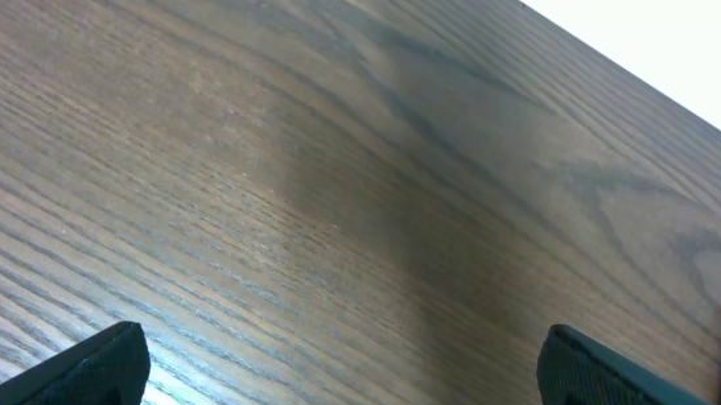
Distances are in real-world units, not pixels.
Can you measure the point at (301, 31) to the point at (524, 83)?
Roughly 15.4cm
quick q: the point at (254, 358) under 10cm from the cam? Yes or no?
No
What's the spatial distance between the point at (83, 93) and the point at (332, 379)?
Roughly 21.0cm
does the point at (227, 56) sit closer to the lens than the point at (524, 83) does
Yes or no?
Yes
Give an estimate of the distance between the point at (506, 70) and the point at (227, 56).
Roughly 18.4cm
